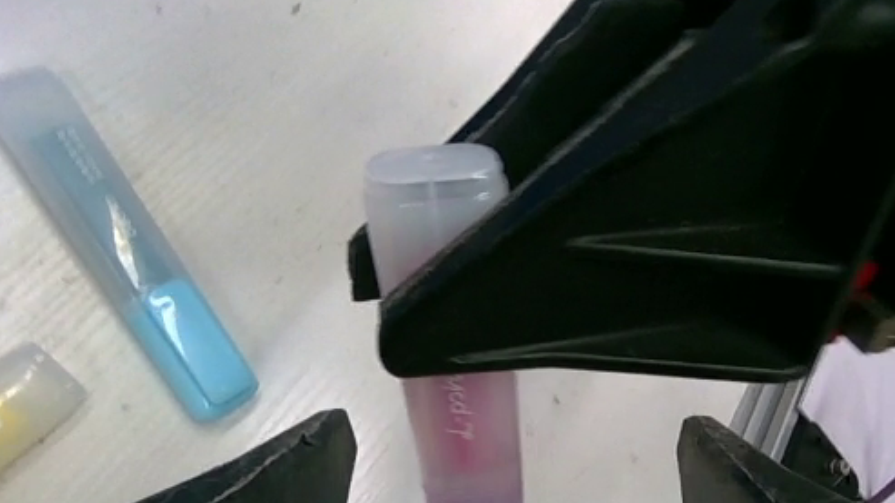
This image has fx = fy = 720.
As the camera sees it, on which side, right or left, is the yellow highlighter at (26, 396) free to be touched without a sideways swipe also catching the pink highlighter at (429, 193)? Left
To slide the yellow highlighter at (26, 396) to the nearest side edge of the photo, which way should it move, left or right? Left
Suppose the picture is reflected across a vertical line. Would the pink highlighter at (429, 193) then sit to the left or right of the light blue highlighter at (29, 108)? Left
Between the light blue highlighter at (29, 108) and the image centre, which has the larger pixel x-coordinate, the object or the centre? The centre
